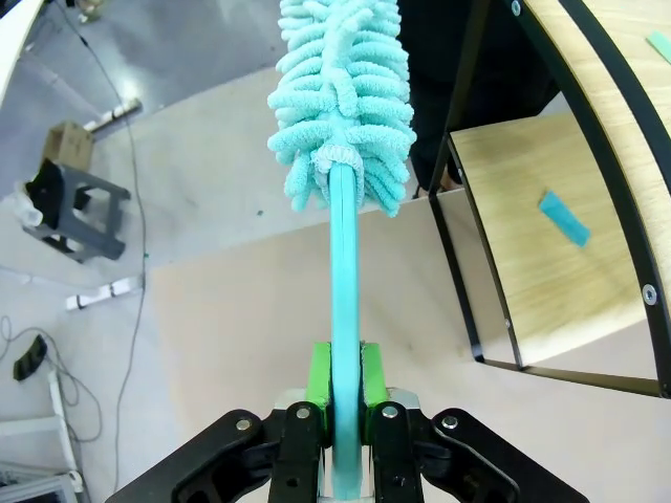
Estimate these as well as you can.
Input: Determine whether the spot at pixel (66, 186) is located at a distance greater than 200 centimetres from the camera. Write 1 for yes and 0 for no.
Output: 0
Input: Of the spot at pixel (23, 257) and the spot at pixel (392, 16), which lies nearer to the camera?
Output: the spot at pixel (392, 16)
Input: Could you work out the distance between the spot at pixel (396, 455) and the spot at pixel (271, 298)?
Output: 38.7 centimetres
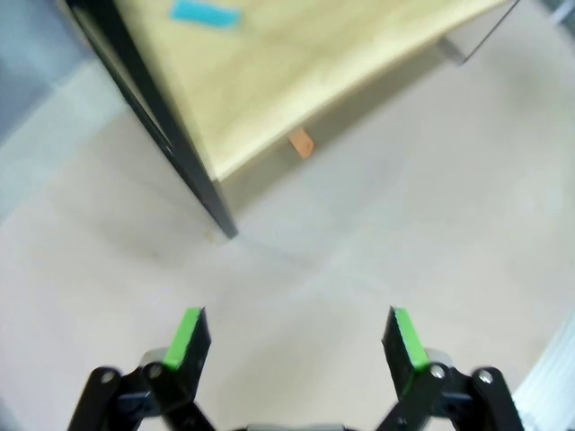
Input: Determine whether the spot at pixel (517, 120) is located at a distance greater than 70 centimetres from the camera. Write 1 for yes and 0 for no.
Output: 0
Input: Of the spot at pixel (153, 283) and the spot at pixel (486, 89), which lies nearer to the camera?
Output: the spot at pixel (153, 283)
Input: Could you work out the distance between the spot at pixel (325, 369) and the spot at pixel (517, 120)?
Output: 42.9 centimetres
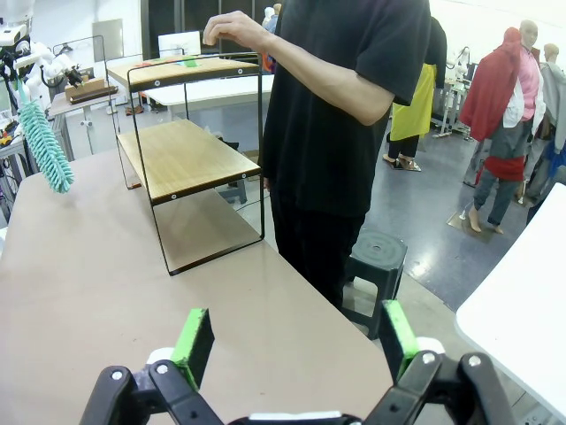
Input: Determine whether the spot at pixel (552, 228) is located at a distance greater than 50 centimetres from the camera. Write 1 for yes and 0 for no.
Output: 1
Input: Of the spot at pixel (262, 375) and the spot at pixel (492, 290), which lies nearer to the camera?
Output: the spot at pixel (262, 375)
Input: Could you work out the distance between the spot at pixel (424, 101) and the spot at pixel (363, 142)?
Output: 255.3 centimetres
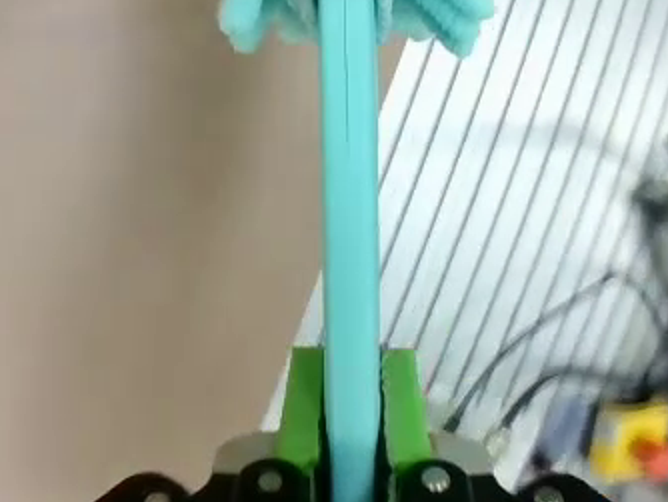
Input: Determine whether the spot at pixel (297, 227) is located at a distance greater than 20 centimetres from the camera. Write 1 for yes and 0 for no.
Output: 1
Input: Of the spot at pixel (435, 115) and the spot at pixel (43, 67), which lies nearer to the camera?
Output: the spot at pixel (43, 67)
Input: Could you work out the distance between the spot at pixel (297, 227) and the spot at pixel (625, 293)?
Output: 42.6 centimetres
